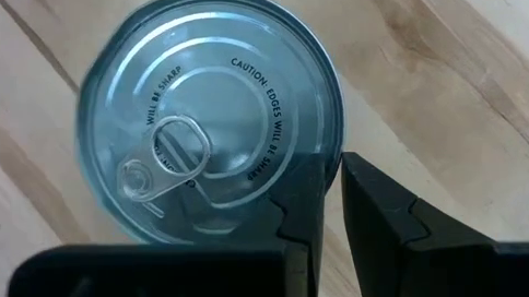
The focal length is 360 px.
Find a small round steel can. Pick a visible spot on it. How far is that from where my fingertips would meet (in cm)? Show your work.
Where the fingertips would meet: pixel (340, 172), depth ≈ 10.9 cm
Small round steel can: pixel (211, 102), depth ≈ 12.5 cm
Forward = object depth - fingertip depth = 12.5 - 10.9 = 1.6 cm
Right of the fingertips ≈ -4.3 cm
Down from the fingertips ≈ -2.2 cm
Total distance = √(forward² + right² + down²) = √(1.6² + (-4.3)² + (-2.2)²) = 5.1 cm
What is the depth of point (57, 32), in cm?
14.8
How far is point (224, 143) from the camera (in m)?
0.125
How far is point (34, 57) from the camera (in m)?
0.148
